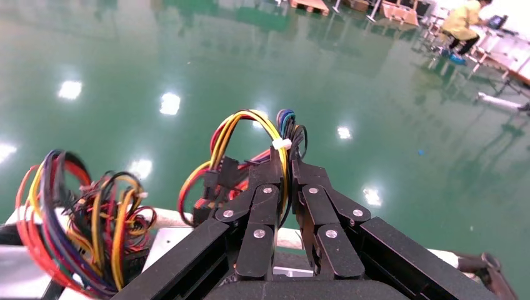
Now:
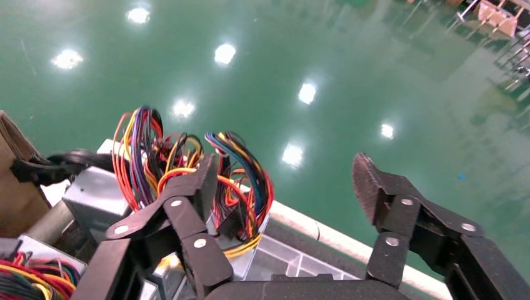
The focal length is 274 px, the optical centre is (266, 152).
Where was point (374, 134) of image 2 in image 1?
[333, 136]
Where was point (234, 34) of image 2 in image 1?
[173, 81]
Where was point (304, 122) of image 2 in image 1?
[264, 145]
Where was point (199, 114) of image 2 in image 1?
[156, 167]
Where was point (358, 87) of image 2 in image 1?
[304, 99]
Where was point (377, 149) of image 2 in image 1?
[340, 151]
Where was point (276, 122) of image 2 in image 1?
[236, 153]
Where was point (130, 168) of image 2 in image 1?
[43, 232]
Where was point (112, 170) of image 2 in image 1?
[20, 242]
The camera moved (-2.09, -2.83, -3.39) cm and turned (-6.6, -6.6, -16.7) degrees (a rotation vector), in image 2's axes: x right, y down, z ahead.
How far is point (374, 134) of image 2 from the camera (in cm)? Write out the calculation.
In image 1: (333, 136)
Lens distortion: small
With the camera's turn undone = (333, 136) rotated by (6.6, 6.6, 16.7) degrees = (375, 129)
Disparity in y = 129 − 134 = -5 px, too small to triangulate
Estimated depth ≈ 235.7 cm
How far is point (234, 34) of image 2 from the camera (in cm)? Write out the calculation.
In image 1: (173, 81)
Lens distortion: small
With the camera's turn undone = (173, 81) rotated by (6.6, 6.6, 16.7) degrees = (232, 29)
Disparity in y = 29 − 34 = -5 px, too small to triangulate
Estimated depth ≈ 250.7 cm
